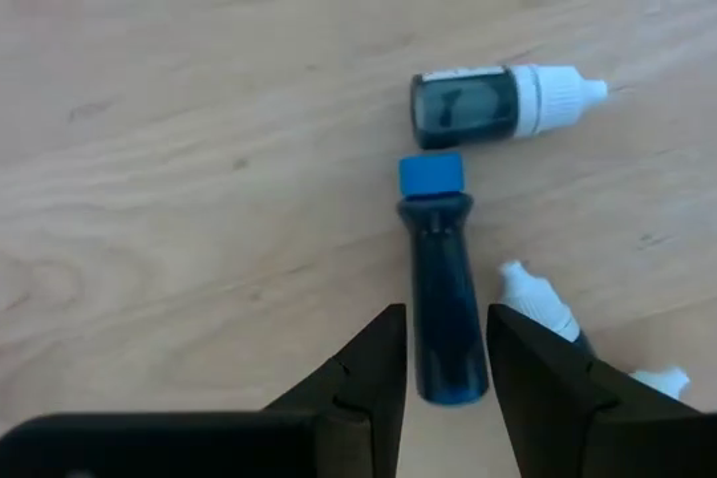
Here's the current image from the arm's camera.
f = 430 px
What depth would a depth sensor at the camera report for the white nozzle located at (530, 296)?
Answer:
0.118 m
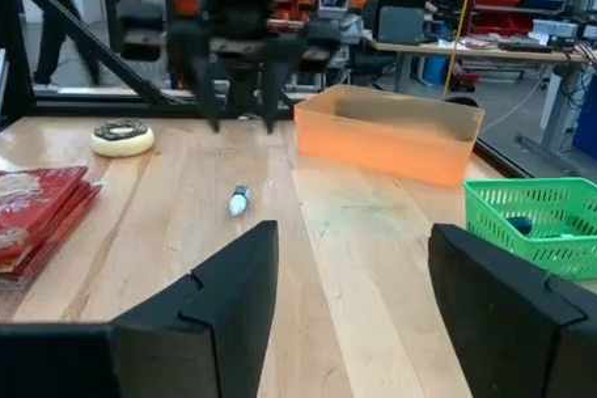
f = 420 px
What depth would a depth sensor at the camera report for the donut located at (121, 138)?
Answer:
0.586 m
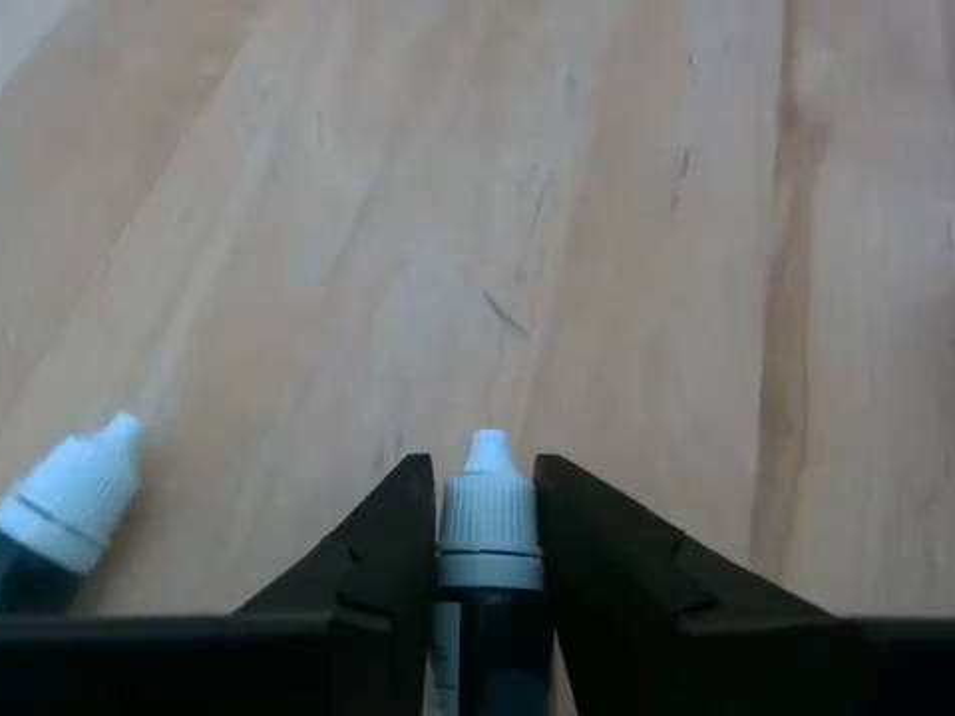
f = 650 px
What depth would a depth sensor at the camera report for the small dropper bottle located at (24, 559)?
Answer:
0.095 m
